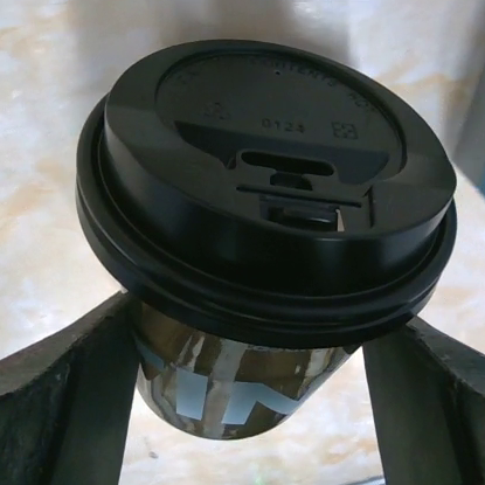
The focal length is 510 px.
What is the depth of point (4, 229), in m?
0.172
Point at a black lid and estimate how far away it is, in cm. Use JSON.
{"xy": [268, 175], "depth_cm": 9.6}
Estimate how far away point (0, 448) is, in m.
0.064
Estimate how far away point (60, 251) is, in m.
0.182
